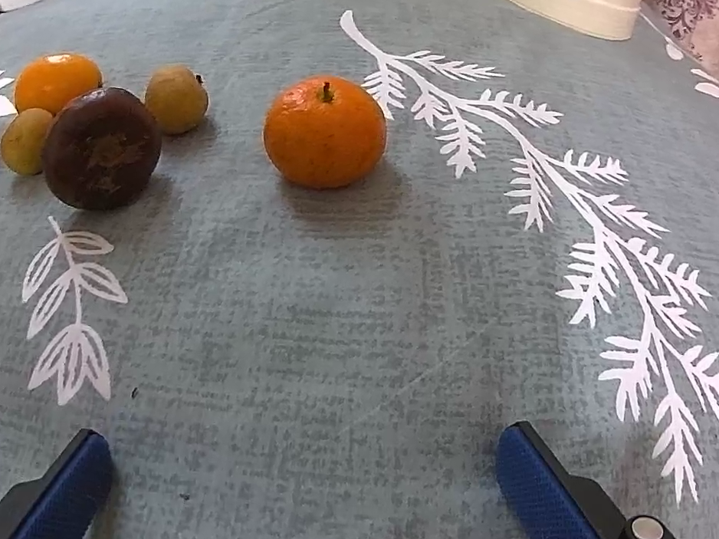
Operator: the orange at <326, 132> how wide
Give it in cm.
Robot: About 3.9 cm.
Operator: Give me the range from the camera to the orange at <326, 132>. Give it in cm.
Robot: About 13.7 cm.
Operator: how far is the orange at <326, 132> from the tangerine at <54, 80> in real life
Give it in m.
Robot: About 0.127 m.
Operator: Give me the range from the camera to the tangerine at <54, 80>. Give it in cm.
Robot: About 16.8 cm.
